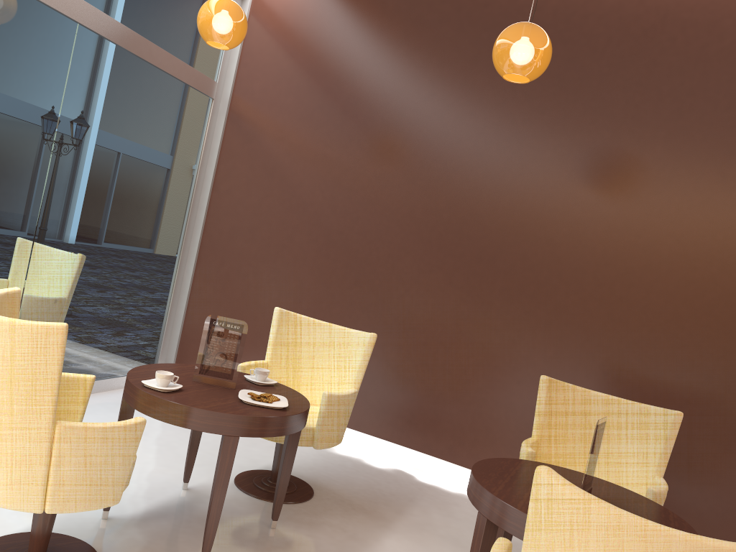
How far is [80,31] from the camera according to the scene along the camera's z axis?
403 centimetres

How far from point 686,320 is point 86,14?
4268 mm

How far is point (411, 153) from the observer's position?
4.99 m

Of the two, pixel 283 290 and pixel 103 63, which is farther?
pixel 283 290

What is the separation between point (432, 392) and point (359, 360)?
1.20 meters

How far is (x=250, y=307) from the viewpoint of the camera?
5.40 m

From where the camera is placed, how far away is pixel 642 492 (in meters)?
3.28

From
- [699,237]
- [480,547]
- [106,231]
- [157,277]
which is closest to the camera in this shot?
[480,547]

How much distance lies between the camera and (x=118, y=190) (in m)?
4.64

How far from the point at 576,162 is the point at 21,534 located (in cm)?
391

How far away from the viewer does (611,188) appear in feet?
14.3

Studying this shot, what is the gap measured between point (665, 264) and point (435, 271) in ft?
5.21

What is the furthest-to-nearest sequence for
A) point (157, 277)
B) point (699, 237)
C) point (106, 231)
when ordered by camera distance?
point (157, 277), point (106, 231), point (699, 237)

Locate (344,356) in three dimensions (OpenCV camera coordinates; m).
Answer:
(-0.15, 0.51, 3.99)

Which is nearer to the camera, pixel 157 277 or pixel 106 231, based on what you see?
pixel 106 231

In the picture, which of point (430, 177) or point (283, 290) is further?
point (283, 290)

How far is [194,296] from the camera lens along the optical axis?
5.58 meters

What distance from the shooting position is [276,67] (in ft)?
17.8

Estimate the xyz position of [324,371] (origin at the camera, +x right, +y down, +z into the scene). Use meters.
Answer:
(-0.28, 0.61, 4.05)

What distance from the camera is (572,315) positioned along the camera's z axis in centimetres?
441

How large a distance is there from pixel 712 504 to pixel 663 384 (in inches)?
29.4

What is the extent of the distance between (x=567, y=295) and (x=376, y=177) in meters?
1.74

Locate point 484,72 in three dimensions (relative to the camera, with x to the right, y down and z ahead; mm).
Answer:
(880, -1530, 4803)
